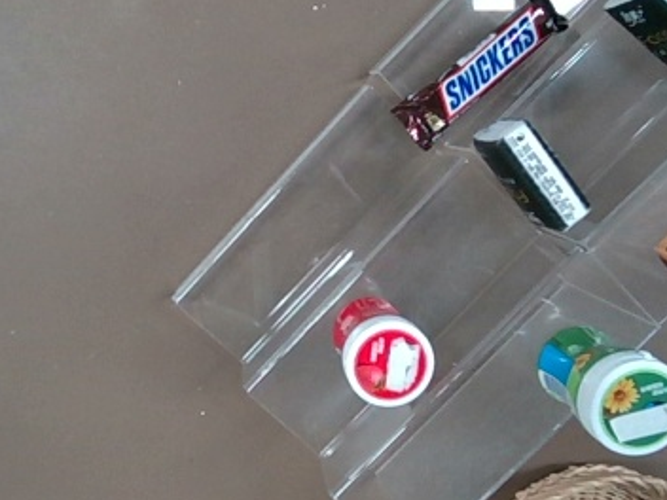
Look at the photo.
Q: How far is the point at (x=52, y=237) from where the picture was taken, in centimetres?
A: 58.9 centimetres
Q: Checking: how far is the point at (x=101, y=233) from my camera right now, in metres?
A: 0.592 metres
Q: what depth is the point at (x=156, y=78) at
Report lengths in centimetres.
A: 57.8 centimetres
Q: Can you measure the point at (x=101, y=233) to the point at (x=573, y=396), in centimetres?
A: 37.1 centimetres
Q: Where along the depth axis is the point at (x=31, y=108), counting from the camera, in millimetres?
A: 573 millimetres
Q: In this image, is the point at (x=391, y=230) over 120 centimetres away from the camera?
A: No
